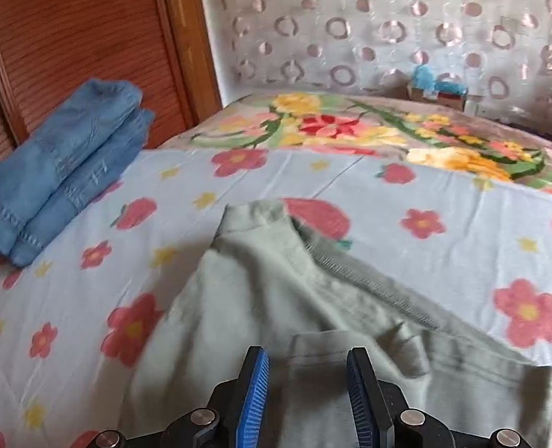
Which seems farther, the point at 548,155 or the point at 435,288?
the point at 548,155

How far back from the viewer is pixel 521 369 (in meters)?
0.117

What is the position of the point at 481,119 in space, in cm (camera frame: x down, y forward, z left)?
(-44.1, 104.4, -76.9)

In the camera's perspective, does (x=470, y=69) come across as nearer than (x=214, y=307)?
No

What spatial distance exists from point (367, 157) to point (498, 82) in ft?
5.502

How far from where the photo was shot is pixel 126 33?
88.4cm

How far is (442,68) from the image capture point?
58.74 inches

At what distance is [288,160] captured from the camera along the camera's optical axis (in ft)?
1.034

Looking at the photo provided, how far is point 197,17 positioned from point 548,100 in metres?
2.106

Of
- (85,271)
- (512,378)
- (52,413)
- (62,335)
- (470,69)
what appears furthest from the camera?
(470,69)

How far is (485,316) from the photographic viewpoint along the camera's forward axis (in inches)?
6.00

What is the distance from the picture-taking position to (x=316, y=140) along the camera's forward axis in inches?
37.80

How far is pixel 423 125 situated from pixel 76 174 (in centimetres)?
102.8

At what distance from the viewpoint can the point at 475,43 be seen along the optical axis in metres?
1.304

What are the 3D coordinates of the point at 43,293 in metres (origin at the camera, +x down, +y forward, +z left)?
(0.050, 0.235, 0.209)

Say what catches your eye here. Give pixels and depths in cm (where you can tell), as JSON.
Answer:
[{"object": "olive pants", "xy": [267, 305], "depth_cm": 16.6}, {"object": "wooden wardrobe", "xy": [22, 24]}]

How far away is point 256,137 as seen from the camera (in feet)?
3.319

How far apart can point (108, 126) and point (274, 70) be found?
182.8 cm
